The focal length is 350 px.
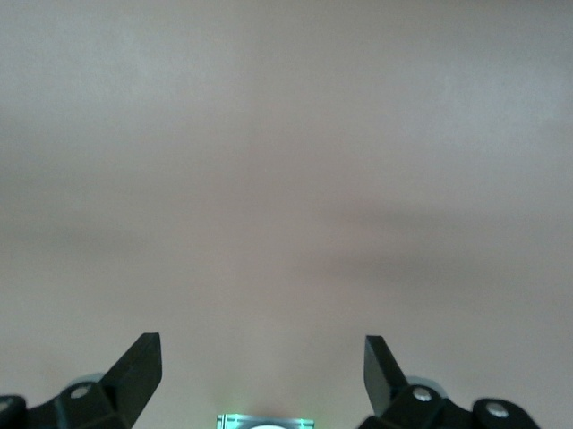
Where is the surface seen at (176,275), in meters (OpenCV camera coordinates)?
(-0.195, 0.105, 0.604)

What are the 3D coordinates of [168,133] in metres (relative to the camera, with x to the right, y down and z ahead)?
(-0.187, -0.129, 0.539)

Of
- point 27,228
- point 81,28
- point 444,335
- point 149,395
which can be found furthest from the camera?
point 444,335

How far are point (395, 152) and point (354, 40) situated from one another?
0.591 feet

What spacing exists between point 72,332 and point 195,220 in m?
0.320

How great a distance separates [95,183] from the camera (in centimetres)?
55.6

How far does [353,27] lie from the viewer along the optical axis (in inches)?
19.87

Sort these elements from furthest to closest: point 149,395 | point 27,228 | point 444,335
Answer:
point 444,335, point 27,228, point 149,395

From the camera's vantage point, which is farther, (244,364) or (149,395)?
(244,364)

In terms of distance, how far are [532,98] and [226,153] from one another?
0.489 meters

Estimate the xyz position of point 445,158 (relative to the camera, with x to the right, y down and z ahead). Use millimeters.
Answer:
(255, -94, 562)

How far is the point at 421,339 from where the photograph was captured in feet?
2.143

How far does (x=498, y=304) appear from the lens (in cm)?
63.8

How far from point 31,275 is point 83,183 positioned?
0.649 ft

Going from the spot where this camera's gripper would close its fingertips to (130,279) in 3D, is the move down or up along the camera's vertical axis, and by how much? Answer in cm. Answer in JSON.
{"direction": "down", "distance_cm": 5.1}

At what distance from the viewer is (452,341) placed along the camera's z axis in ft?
2.155

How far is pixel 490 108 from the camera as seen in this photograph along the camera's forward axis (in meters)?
0.543

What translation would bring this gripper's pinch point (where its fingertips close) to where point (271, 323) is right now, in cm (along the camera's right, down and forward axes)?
(-2.0, 13.7, 47.1)

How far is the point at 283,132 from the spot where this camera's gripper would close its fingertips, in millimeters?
425

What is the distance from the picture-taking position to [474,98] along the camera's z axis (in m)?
0.538

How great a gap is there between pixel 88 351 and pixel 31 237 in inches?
9.21

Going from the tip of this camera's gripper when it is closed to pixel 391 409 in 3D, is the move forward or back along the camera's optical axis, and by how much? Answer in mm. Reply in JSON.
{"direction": "back", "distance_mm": 65}

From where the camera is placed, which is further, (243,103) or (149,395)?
(243,103)

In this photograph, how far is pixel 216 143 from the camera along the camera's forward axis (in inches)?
21.47

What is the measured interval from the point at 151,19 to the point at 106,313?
1.621 feet

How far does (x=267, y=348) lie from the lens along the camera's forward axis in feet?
2.128
